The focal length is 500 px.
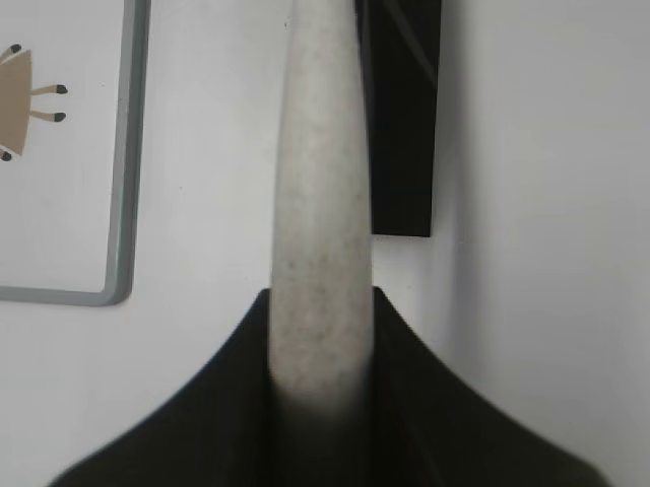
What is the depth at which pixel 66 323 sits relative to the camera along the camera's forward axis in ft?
0.94

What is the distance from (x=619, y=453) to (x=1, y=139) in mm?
368

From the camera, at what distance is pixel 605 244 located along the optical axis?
0.25 meters

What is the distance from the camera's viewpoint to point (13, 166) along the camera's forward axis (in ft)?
0.94

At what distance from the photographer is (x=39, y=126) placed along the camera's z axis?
11.19 inches

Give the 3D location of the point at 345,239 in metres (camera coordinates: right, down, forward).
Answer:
(0.003, 0.003, 0.089)

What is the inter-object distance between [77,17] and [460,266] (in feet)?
0.83

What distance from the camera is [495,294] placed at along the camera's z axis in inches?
10.00

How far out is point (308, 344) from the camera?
8.7 cm

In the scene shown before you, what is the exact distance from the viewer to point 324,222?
0.09 m

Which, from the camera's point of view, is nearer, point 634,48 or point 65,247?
point 634,48

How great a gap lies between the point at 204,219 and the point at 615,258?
8.36 inches

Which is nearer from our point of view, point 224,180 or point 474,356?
point 474,356

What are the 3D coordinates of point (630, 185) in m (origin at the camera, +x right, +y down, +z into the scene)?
(0.148, -0.019, 0.246)

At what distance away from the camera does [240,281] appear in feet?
0.90

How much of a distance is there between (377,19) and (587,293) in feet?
0.56

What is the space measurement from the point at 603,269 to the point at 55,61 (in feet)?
1.03

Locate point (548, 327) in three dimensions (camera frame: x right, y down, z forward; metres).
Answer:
(0.111, 0.051, 0.250)

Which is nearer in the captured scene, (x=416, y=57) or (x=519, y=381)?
(x=416, y=57)

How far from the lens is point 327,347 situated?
86mm

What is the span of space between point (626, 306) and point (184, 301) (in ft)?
0.74

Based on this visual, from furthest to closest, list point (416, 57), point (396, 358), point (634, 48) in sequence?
point (634, 48)
point (416, 57)
point (396, 358)

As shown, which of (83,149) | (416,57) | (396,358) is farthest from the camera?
(83,149)
